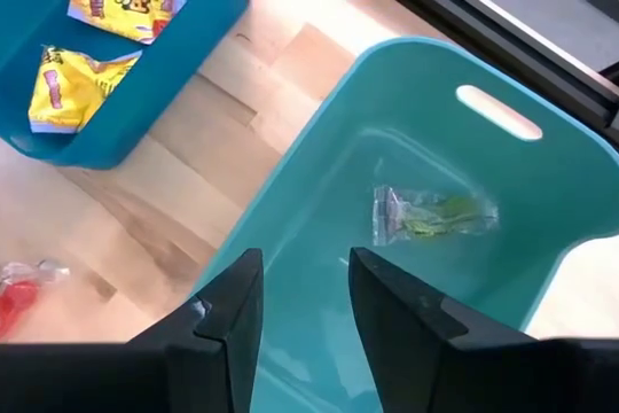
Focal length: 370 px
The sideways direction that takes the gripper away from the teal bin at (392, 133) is left.
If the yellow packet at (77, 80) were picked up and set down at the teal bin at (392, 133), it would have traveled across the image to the right.
